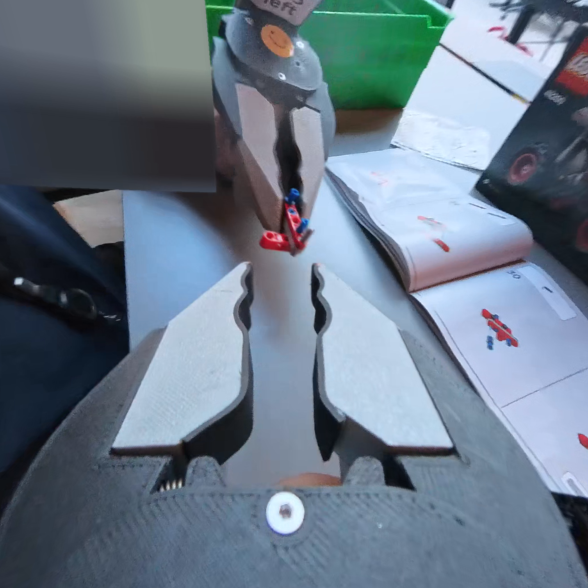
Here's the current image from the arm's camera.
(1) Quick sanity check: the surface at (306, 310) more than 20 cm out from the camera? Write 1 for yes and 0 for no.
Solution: 1
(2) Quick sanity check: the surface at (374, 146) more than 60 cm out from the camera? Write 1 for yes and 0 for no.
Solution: 0
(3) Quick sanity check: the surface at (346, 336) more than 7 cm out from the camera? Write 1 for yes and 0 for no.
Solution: 1
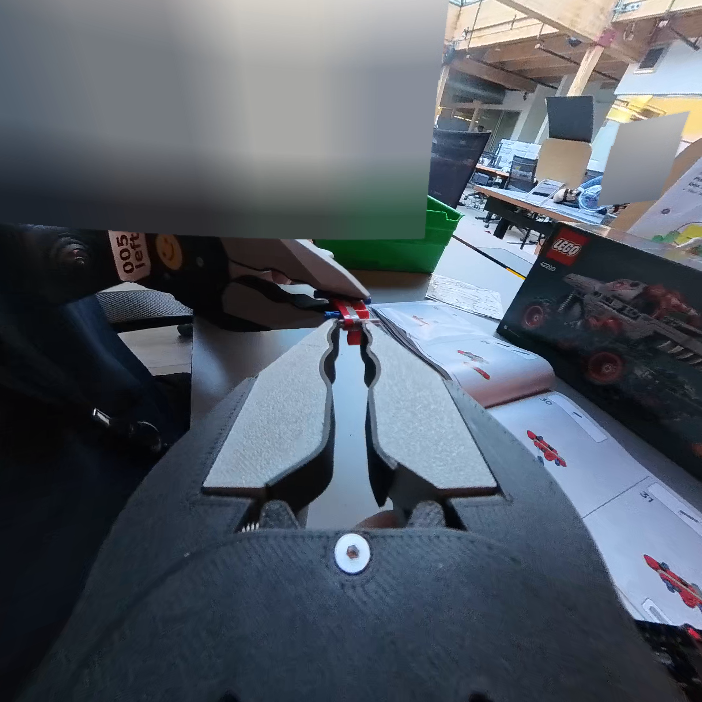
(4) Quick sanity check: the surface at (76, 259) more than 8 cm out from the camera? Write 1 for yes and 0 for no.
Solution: 1
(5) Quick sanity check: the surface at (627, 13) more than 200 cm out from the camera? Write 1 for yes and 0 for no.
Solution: 1
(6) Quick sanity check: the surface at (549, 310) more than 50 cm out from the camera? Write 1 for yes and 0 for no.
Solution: 0
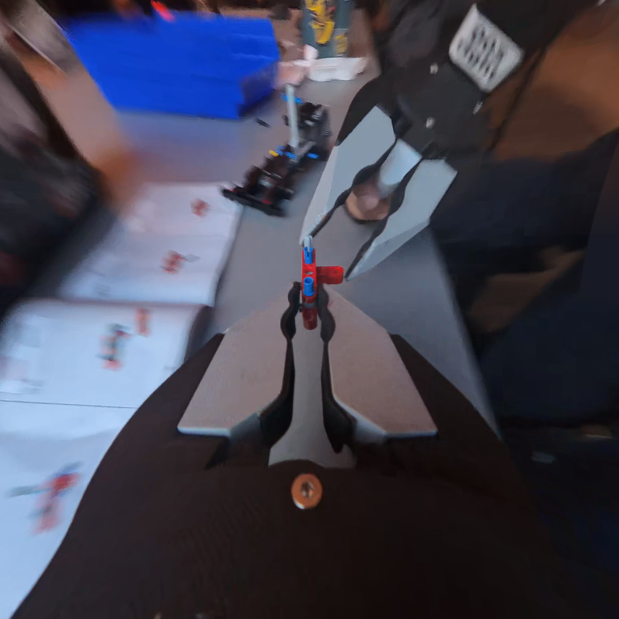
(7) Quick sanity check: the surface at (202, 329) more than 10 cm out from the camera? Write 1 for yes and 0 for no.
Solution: 1
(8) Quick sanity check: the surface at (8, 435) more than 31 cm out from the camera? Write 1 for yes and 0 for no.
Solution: 0
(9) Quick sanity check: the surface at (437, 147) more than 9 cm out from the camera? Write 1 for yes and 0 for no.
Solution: 1
